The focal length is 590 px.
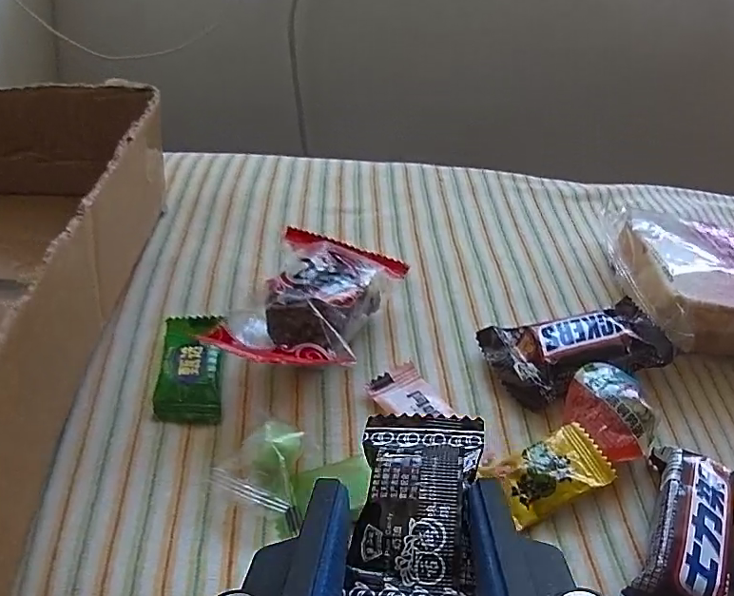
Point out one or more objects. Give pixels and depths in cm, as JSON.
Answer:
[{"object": "black snack packet", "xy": [414, 528], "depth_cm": 10.4}, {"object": "brown chocolate bar", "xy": [696, 541], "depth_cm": 14.9}, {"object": "pale green sweet", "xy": [277, 466], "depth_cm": 17.1}, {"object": "round jelly cup", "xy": [606, 403], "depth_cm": 19.6}, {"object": "pink sachet", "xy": [406, 391], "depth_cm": 20.7}, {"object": "green candy", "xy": [188, 373], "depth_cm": 19.9}]

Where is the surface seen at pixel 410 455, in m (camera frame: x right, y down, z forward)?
(0.009, 0.032, 0.115)

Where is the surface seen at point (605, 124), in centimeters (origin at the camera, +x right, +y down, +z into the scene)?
(30.2, -23.0, 68.8)

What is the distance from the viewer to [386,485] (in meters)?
0.111

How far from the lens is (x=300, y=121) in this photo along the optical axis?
0.661m

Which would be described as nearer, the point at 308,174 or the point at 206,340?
the point at 206,340

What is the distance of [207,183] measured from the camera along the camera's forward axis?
302 mm

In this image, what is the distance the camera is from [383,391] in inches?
8.14

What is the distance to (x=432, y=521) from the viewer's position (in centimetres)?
10.5

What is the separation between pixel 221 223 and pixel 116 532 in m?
0.162

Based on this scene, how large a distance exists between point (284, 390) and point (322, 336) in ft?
0.088

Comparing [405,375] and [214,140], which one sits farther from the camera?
[214,140]

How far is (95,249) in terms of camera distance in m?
0.188

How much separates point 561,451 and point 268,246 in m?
0.157

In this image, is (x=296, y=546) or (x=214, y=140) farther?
(x=214, y=140)

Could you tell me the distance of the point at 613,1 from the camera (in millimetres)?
585

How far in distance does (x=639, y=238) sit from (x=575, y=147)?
496 millimetres

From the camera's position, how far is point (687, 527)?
0.153 meters
